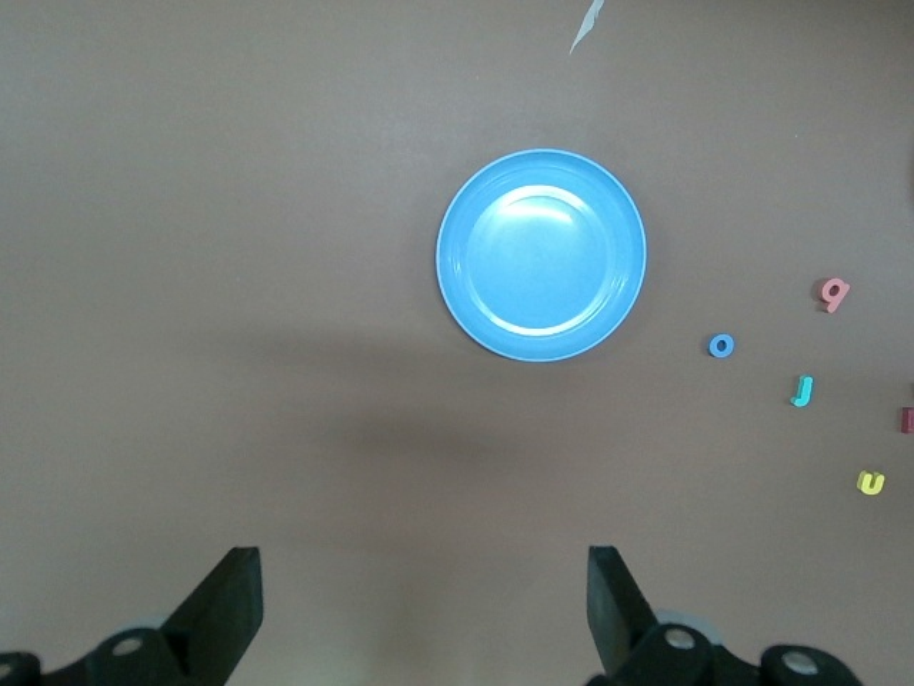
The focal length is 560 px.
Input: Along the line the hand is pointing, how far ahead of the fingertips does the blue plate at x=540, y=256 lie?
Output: The blue plate at x=540, y=256: 0.382 m.
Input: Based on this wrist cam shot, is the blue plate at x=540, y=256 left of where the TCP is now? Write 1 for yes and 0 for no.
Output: 0
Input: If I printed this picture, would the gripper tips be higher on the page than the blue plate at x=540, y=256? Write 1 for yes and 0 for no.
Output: 0.
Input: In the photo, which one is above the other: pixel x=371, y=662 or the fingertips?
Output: The fingertips appear above pixel x=371, y=662 in the photo.
